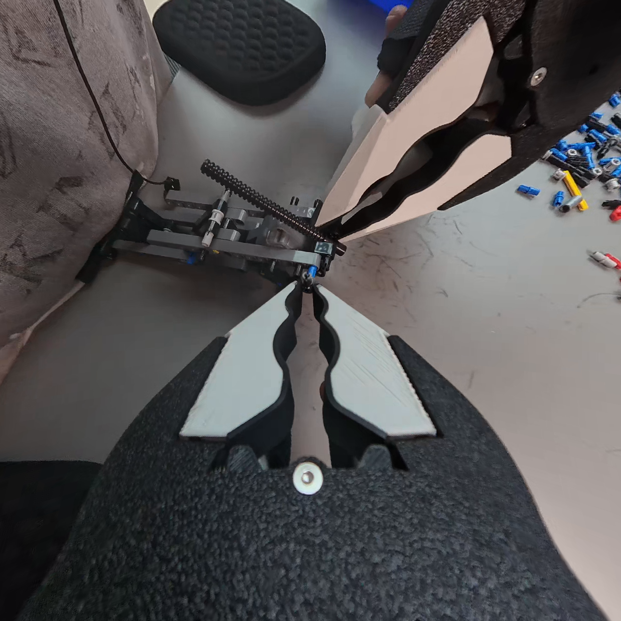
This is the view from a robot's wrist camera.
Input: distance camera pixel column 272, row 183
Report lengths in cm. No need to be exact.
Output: Looks like 23 centimeters.
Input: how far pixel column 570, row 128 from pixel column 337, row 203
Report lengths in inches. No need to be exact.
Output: Around 5 inches, point to point.
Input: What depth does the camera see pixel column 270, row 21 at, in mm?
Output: About 266 millimeters.
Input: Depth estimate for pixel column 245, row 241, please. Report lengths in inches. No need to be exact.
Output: Somewhere near 7 inches.
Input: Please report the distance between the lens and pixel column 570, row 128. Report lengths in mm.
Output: 129 millimeters.
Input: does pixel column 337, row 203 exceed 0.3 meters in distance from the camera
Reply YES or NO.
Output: NO
